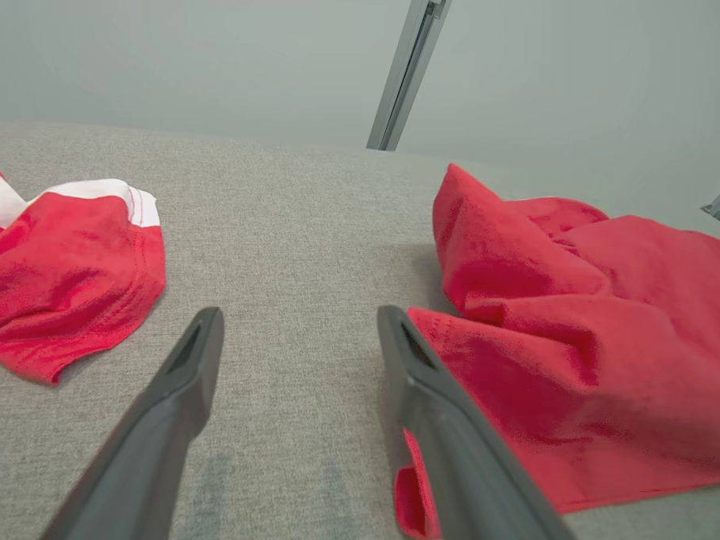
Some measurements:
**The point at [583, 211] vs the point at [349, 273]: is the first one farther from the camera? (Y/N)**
Y

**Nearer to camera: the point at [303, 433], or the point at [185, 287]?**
the point at [303, 433]

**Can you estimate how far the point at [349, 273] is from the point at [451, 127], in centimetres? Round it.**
63 cm

